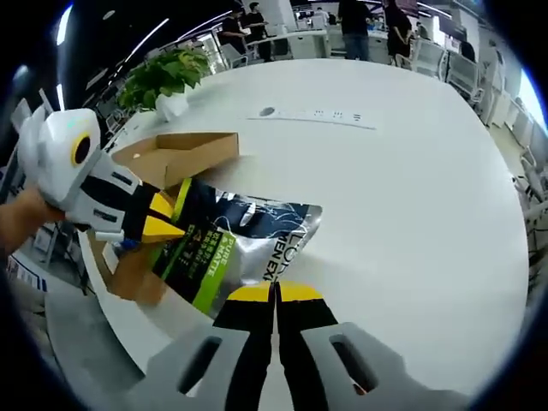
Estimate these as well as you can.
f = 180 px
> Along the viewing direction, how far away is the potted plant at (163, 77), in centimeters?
~42.1 centimeters
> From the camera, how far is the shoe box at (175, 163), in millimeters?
~194 millimeters
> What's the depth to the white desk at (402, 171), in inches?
~8.8 inches
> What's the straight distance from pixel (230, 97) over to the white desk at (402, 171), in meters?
~0.567 meters
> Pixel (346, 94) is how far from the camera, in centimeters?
~38.3 centimeters
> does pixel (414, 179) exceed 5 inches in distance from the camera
yes
